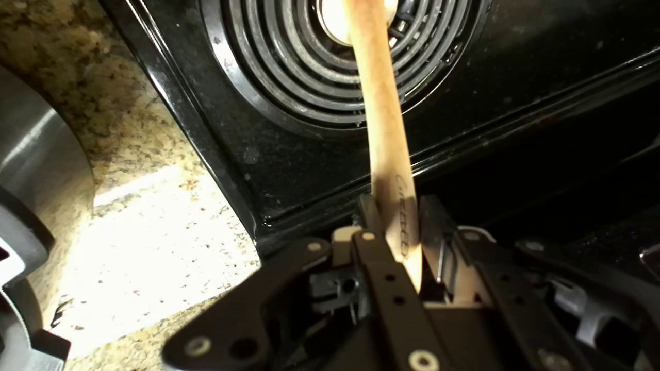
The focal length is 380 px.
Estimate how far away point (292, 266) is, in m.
0.11
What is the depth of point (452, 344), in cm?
8.4
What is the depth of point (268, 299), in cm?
9.6
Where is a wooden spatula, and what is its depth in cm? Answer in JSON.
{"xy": [393, 186], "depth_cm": 16.2}
